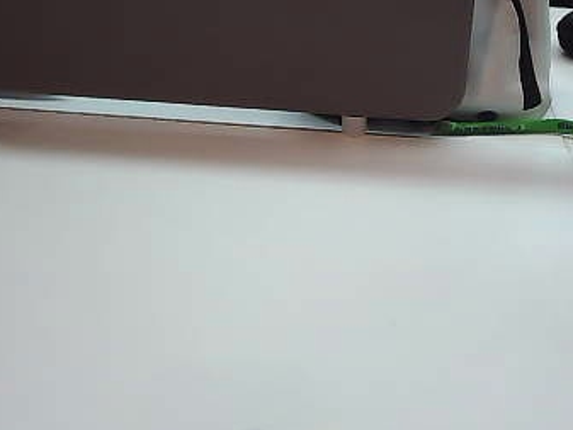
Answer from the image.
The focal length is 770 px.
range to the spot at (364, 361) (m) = 0.420
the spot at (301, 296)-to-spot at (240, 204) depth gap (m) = 0.114
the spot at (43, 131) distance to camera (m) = 0.731
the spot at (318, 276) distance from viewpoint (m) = 0.499
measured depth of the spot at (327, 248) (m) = 0.531
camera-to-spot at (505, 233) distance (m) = 0.553
